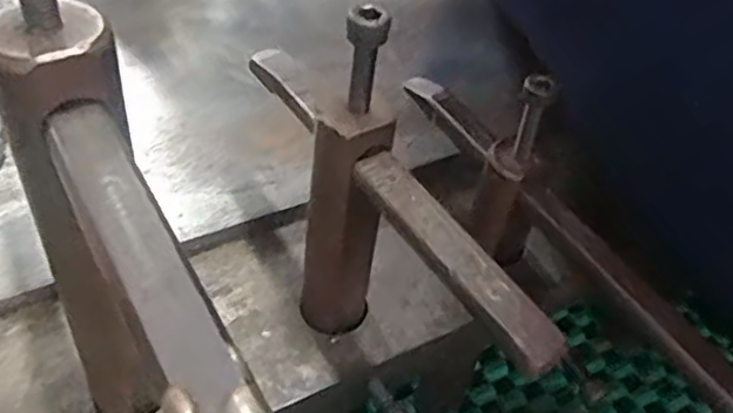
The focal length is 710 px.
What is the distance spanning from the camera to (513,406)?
36.8cm

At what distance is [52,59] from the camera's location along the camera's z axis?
11.6 centimetres

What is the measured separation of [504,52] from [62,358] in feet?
0.753

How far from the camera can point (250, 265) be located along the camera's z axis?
239mm

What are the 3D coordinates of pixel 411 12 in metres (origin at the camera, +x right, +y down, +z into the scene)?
(0.022, -0.094, 0.347)

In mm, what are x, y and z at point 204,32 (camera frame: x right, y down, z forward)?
(-71, -77, 316)

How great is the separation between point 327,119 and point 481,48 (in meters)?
0.180

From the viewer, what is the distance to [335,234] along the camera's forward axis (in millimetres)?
196

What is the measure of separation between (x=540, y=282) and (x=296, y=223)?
88mm

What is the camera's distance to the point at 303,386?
209mm

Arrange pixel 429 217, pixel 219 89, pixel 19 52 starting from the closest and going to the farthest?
pixel 19 52
pixel 429 217
pixel 219 89

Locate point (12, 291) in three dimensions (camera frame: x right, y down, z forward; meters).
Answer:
(-0.104, 0.025, 0.211)

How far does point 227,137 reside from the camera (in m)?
0.269

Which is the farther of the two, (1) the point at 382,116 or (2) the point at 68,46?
(1) the point at 382,116

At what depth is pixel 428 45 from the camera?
326mm

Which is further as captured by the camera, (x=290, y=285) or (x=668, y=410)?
(x=668, y=410)

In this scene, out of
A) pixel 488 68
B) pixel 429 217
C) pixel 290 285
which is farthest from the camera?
pixel 488 68

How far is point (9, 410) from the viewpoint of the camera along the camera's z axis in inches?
7.68

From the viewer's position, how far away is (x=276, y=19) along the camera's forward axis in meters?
0.327

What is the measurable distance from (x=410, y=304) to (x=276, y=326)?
4.5cm

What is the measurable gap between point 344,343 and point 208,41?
0.158 metres

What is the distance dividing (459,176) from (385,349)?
0.271ft

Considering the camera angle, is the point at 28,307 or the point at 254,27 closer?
the point at 28,307
